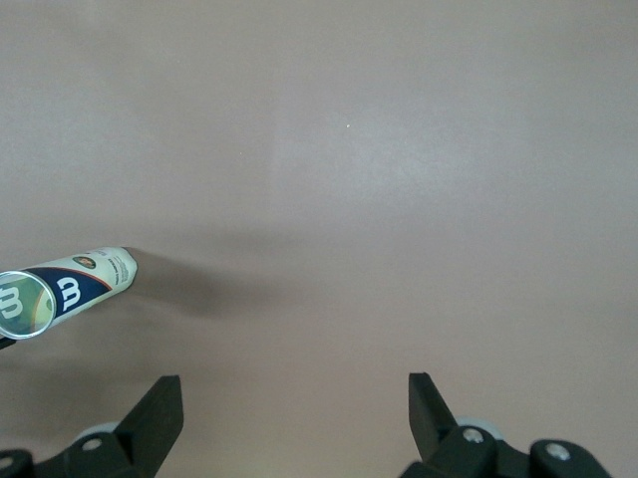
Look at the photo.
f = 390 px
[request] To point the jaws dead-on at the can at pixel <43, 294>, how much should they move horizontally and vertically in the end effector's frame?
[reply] It's 30.6 cm left and 3.4 cm down in the gripper's frame.
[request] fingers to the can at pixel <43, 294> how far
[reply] About 41.4 cm straight-line.
